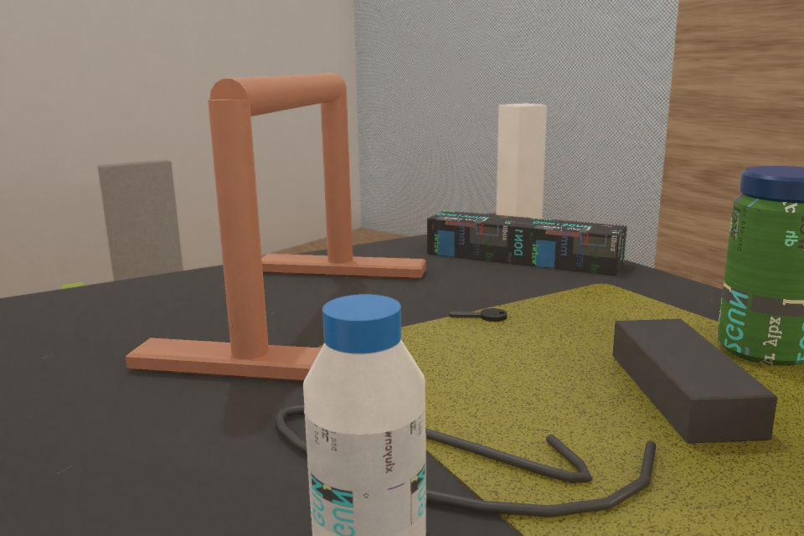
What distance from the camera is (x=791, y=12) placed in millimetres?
799

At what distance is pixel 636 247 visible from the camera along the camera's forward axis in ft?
11.991

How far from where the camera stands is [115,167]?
2.646 m

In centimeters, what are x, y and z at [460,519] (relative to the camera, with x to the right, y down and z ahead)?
(2.5, 11.0, 29.9)

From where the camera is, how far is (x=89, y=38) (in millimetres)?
3185

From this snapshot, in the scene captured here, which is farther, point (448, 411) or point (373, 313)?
point (448, 411)

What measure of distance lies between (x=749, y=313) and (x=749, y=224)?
0.057m

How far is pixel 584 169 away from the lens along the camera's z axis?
3737 millimetres

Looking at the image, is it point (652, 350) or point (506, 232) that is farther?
point (506, 232)

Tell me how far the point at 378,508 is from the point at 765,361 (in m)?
0.302

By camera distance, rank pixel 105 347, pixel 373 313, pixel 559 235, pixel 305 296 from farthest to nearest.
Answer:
pixel 559 235, pixel 305 296, pixel 105 347, pixel 373 313

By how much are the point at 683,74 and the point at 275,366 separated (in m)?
0.762

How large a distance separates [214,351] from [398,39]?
13.599 ft

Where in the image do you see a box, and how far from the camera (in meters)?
[528, 241], 0.664 meters

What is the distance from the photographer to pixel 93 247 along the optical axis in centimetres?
336.9

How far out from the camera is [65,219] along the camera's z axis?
324.0 centimetres

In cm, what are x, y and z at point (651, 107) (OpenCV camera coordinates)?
(124.8, -80.3, 343.9)

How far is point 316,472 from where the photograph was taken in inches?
10.49

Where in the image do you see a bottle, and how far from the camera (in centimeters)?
[365, 424], 25.1 centimeters
